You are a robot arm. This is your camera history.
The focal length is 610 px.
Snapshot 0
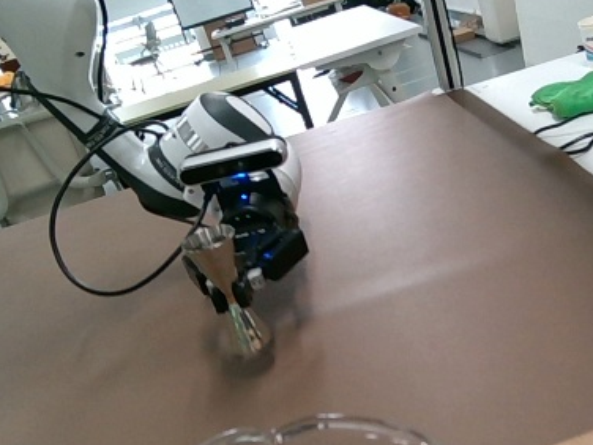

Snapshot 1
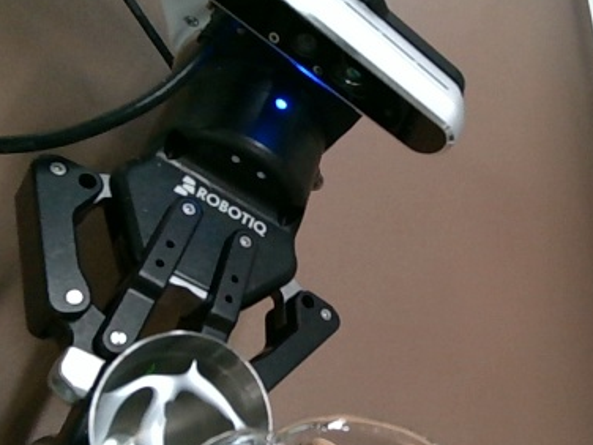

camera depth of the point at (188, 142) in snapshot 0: 701 millimeters
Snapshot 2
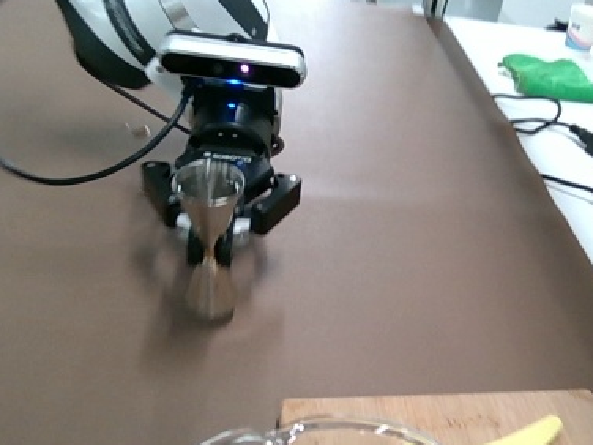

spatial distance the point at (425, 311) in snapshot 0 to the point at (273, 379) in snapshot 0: 161 millimeters
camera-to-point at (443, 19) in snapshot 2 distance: 1266 millimeters
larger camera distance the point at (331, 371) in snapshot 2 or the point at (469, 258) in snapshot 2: the point at (469, 258) in snapshot 2
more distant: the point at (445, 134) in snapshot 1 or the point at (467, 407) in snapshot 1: the point at (467, 407) in snapshot 1
